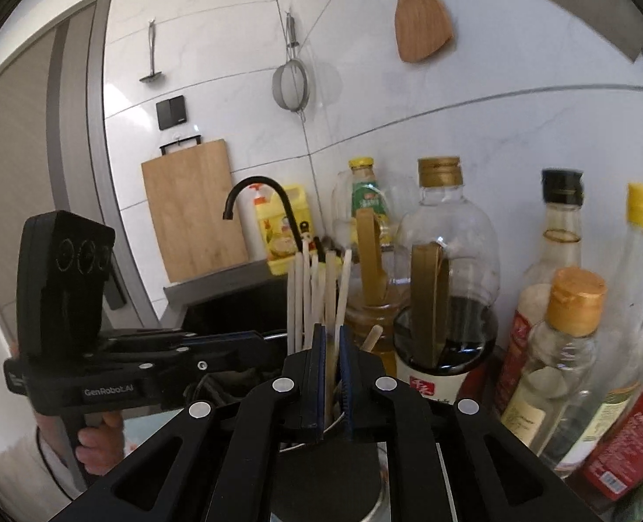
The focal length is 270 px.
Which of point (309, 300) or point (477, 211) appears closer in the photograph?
point (309, 300)

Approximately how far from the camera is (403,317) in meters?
0.24

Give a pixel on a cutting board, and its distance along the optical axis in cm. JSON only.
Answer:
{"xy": [190, 211], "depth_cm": 67.6}

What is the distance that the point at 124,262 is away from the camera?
26.50 inches

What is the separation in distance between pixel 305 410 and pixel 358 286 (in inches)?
9.31

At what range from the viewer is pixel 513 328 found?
16.3cm

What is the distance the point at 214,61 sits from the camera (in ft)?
1.94

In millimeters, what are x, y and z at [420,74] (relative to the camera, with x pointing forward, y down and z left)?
(250, -224, -117)

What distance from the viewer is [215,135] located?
66.2cm

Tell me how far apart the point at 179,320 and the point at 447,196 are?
648mm

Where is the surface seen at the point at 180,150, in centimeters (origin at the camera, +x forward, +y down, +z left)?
(62.3, -30.5, 38.8)

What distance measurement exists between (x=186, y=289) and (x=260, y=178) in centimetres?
40.2

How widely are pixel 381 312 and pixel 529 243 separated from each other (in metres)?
0.17

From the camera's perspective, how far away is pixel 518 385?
12.4 cm

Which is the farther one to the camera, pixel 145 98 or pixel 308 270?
pixel 145 98

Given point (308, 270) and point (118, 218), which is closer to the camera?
point (308, 270)

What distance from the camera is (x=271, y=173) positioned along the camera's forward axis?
0.74 m

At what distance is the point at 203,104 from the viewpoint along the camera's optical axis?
0.62 m

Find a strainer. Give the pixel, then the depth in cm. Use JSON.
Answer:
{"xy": [293, 84], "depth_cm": 56.3}

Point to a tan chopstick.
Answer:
(330, 368)

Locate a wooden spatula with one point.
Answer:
(418, 23)
